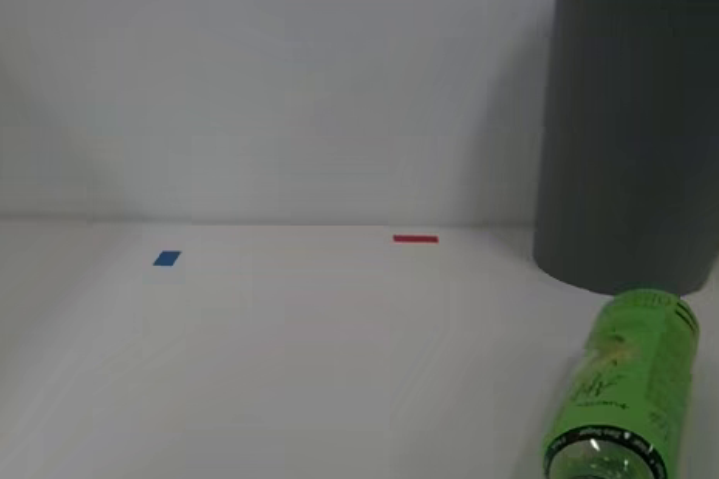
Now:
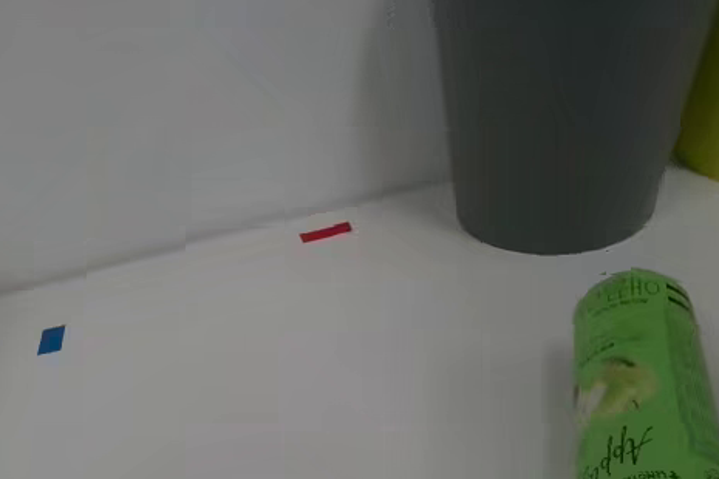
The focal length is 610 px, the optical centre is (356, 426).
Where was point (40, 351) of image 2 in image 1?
[156, 263]
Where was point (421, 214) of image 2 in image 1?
[501, 244]
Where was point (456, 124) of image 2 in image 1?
[547, 166]
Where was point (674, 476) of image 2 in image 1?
[624, 406]
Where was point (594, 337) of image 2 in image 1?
[603, 326]
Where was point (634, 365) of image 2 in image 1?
[625, 341]
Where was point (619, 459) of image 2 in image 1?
[586, 393]
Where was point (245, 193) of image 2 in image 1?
[358, 192]
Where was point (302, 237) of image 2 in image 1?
[394, 237]
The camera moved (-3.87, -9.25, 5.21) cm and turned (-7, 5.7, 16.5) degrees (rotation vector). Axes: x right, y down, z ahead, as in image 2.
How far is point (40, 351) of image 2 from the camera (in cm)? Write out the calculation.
In image 1: (156, 263)
Lens distortion: small
Without the rotation = (156, 263) rotated by (7, -5.7, -16.5) degrees = (25, 251)
Parallax in y = 251 - 351 = -100 px
Pixels from centre = 251 - 426 = -175 px
Depth = (focal length · move down - pixels from centre · move ahead) / parallax = (610 · (-9.25) - (-175) · 5.21) / (-100) = (-5642.5 - (-911.75)) / (-100) = -4730.75 / (-100) = 47.3 cm
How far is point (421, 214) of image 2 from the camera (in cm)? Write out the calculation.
In image 1: (501, 244)
Lens distortion: small
Without the rotation = (501, 244) rotated by (7, -5.7, -16.5) degrees = (374, 137)
Parallax in y = 137 - 214 = -77 px
Pixels from centre = 137 - 426 = -289 px
Depth = (focal length · move down - pixels from centre · move ahead) / parallax = (610 · (-9.25) - (-289) · 5.21) / (-77) = (-5642.5 - (-1505.69)) / (-77) = -4136.81 / (-77) = 53.7 cm
